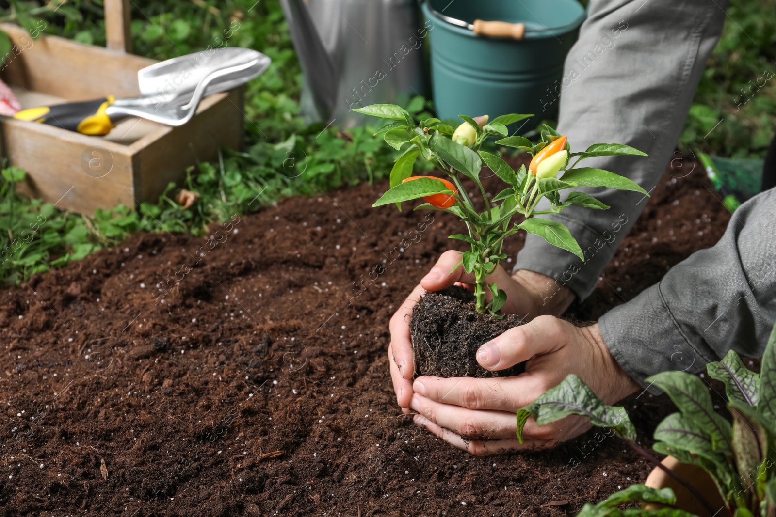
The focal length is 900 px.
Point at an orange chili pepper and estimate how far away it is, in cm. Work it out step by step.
Location: (438, 197)
Edge pixels: (407, 178), (455, 203)
Apparent span = √((455 - 407)² + (203 - 178)²) = 54 px
True span ≈ 4.2 cm
Depth = focal length · true span / apparent span = 900 · 4.2 / 54 = 70.0 cm
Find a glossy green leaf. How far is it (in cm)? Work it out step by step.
Location: (576, 405)
Edge pixels: (522, 408), (627, 416)
Apparent span = √((627 - 522)² + (416 - 408)²) = 105 px
True span ≈ 7.3 cm
Depth = focal length · true span / apparent span = 900 · 7.3 / 105 = 62.6 cm
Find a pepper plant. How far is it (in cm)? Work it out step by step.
Location: (510, 199)
Edge pixels: (356, 111), (647, 195)
Apparent span = √((647 - 356)² + (195 - 111)²) = 303 px
True span ≈ 23.2 cm
Depth = focal length · true span / apparent span = 900 · 23.2 / 303 = 68.9 cm
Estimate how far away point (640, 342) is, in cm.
75.7
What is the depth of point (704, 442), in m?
0.587
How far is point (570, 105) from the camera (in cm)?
89.2
